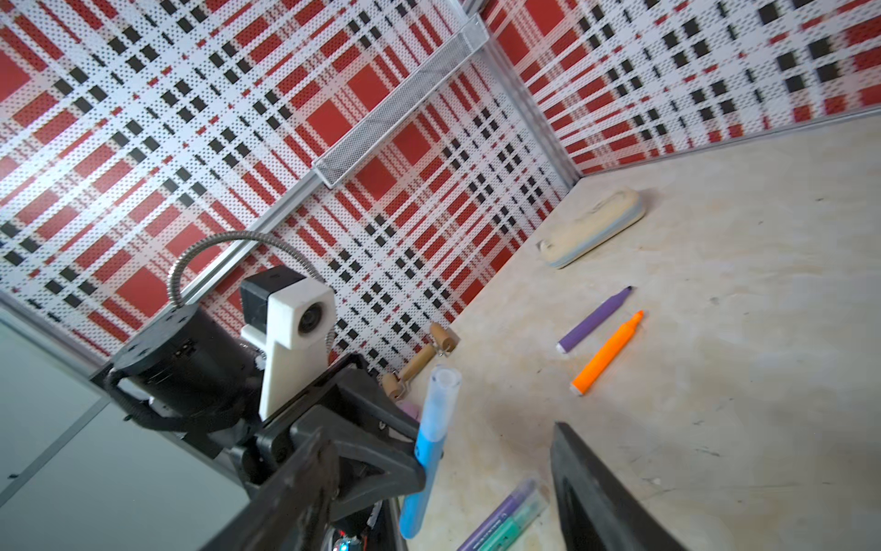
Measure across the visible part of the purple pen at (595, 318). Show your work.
Physical size ~ 12.4 cm
Opposite edges: (558, 351), (632, 287)
Size in pixels = sqrt((632 - 558)**2 + (351 - 287)**2) = 98 px
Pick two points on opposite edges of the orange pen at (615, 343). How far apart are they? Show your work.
Physical size ~ 12.3 cm
Opposite edges: (573, 392), (643, 312)
Size in pixels = sqrt((643 - 573)**2 + (392 - 312)**2) = 106 px
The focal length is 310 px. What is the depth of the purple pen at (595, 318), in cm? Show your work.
Distance from the camera = focal length * physical size / size in pixels = 310 * 12.4 / 98 = 39.2 cm
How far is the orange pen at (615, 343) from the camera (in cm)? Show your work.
Distance from the camera = focal length * physical size / size in pixels = 310 * 12.3 / 106 = 36.0 cm
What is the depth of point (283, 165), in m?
0.65
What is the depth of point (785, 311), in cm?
27.5
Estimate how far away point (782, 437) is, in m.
0.22
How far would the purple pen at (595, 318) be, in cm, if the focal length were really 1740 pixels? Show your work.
Distance from the camera = focal length * physical size / size in pixels = 1740 * 12.4 / 98 = 220.2 cm
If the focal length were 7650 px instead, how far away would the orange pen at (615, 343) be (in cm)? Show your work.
Distance from the camera = focal length * physical size / size in pixels = 7650 * 12.3 / 106 = 887.7 cm
